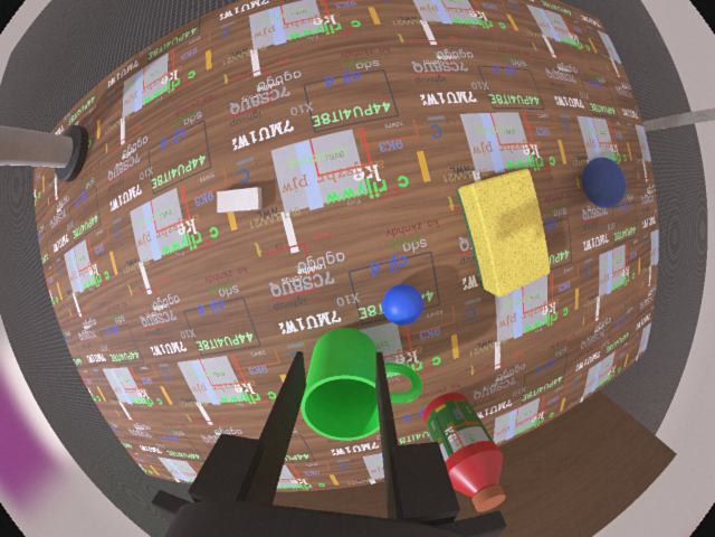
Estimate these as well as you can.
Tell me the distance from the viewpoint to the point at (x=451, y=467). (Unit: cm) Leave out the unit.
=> 19.8
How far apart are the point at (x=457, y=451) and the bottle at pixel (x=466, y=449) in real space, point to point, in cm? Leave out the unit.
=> 1.0
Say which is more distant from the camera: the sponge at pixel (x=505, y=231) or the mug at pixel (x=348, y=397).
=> mug
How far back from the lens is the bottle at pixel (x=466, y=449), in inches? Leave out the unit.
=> 8.1
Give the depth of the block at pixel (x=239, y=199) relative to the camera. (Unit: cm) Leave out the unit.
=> 23.6
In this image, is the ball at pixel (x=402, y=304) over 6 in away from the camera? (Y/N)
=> Y
